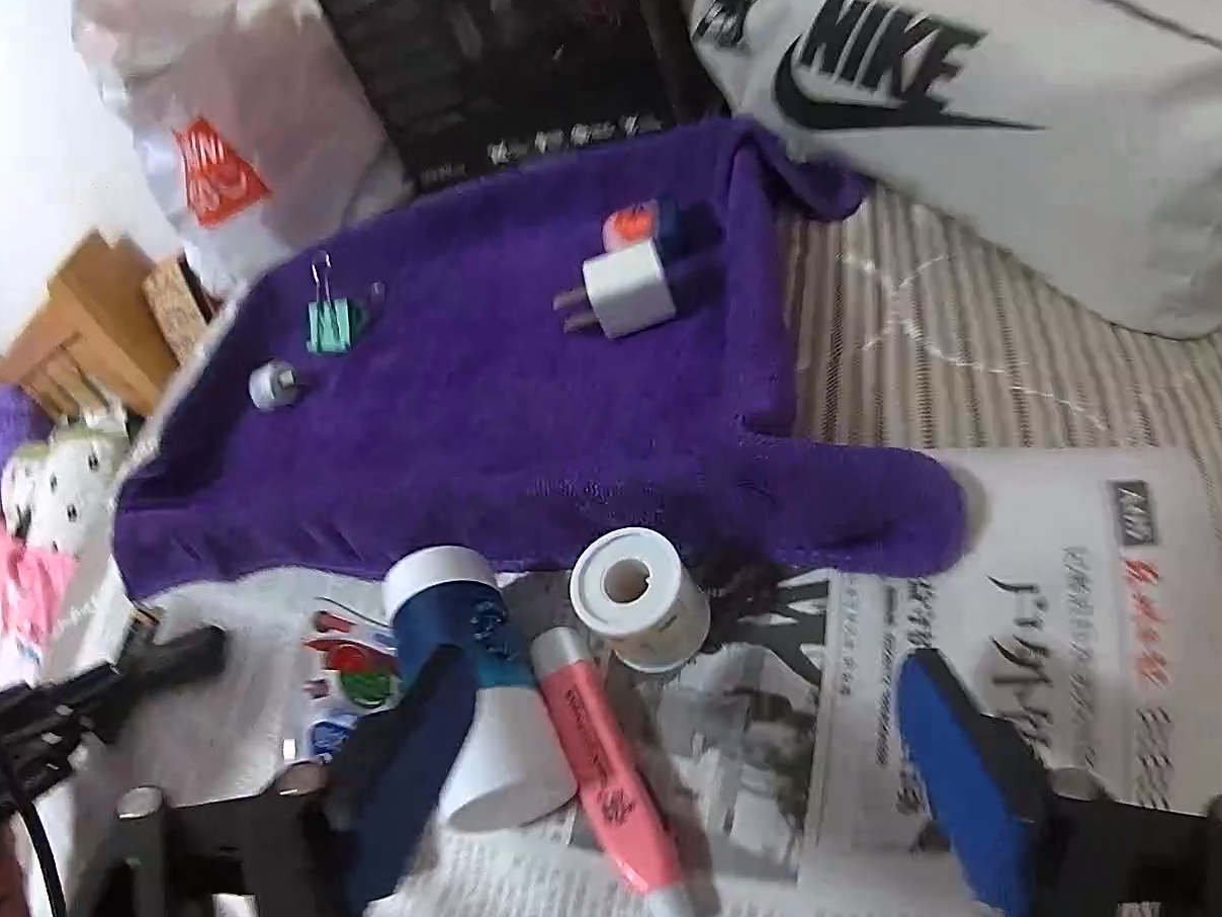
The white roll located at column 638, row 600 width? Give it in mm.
27
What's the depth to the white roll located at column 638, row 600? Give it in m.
0.145
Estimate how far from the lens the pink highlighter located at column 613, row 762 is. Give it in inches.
5.6
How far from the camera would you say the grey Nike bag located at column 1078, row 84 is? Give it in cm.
13.3
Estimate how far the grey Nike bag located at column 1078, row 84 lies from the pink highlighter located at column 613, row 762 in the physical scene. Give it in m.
0.237
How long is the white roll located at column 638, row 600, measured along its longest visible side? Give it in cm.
4.1
